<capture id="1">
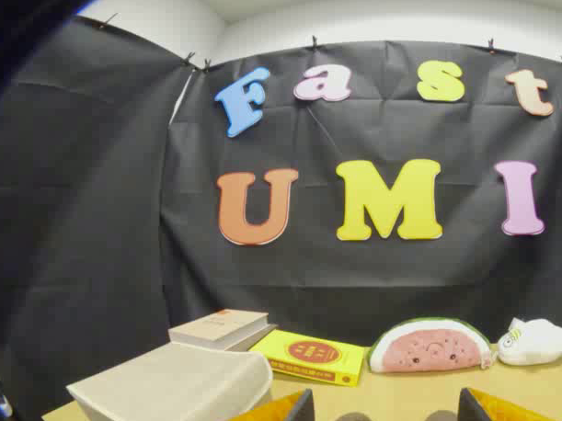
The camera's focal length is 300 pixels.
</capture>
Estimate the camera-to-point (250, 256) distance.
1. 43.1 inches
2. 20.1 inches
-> 1
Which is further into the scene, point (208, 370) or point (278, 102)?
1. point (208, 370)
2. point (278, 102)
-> 2
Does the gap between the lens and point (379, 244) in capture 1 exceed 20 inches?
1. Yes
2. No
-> 1
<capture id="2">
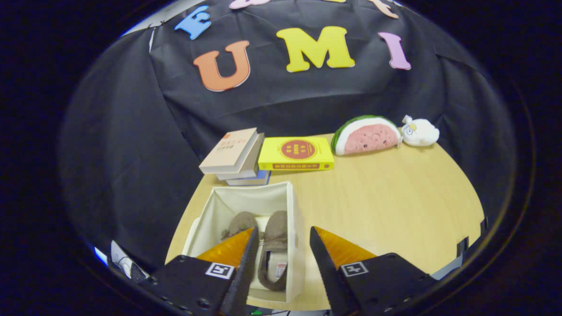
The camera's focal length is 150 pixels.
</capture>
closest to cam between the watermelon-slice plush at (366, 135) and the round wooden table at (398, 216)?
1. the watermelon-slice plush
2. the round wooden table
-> 2
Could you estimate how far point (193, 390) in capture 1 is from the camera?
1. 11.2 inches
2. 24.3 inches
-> 1
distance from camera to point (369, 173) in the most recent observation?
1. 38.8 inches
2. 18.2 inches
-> 2
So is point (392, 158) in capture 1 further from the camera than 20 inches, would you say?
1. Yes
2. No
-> 1
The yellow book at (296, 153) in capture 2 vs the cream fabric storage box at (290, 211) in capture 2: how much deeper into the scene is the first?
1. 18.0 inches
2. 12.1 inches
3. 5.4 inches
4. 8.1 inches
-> 2
